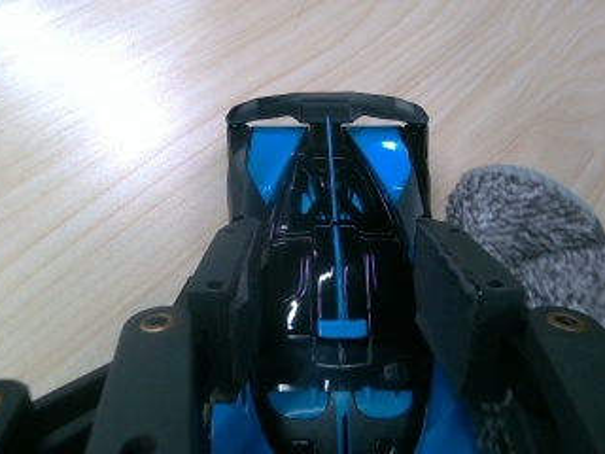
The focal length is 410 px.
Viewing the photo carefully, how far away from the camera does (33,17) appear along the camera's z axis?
24.1 cm

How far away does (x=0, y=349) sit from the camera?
0.413ft

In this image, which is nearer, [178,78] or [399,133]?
[399,133]

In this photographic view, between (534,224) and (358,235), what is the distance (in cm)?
5.3

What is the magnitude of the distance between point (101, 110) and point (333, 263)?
15.6 centimetres

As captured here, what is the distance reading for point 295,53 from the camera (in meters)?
0.220

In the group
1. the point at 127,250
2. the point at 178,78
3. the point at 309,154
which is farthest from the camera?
the point at 178,78

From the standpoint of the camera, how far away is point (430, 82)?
20.6 centimetres

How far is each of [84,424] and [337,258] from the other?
0.185ft

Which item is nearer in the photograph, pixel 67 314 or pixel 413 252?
pixel 413 252

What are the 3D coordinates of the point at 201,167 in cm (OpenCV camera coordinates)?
(-4.2, -2.5, 17.1)

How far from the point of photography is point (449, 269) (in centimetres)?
7.5

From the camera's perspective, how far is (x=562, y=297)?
10.3 cm

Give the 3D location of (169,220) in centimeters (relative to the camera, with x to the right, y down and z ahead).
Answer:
(-5.0, -0.3, 15.5)

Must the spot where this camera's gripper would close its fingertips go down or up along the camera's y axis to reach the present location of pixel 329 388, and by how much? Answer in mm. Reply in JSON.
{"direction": "down", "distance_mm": 25}

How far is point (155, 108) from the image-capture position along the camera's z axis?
193mm

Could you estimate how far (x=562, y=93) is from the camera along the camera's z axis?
0.201 metres

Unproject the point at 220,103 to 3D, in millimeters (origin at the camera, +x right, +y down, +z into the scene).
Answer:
(-39, -59, 196)

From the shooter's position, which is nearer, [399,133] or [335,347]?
[335,347]

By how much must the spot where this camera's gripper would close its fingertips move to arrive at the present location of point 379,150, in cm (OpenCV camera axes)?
(1.5, -3.1, 1.3)

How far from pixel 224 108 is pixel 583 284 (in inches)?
6.18

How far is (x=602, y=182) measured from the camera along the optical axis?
6.60 inches

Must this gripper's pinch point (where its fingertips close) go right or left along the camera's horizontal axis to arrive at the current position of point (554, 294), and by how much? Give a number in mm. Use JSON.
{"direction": "right", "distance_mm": 55}

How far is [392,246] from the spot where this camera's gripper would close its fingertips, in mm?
21

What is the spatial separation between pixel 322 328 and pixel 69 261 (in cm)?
10.5

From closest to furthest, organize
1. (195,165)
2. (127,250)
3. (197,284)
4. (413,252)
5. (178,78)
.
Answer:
(197,284), (413,252), (127,250), (195,165), (178,78)

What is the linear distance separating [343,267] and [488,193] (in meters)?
0.053
